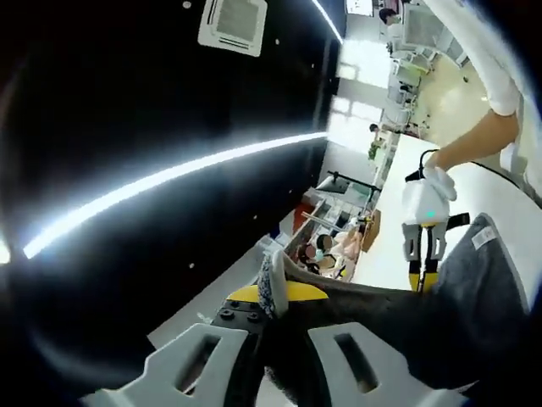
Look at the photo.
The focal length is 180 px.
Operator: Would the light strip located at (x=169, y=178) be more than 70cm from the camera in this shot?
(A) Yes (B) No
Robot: (A)
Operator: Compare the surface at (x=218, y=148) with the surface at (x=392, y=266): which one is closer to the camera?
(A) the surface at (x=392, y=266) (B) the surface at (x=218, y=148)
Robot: (A)
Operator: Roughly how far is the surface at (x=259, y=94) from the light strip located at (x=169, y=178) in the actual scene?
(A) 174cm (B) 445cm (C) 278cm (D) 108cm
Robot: (A)
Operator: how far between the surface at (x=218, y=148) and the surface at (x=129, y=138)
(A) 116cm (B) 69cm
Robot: (A)
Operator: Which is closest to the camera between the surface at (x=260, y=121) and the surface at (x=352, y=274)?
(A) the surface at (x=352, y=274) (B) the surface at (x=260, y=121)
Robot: (A)
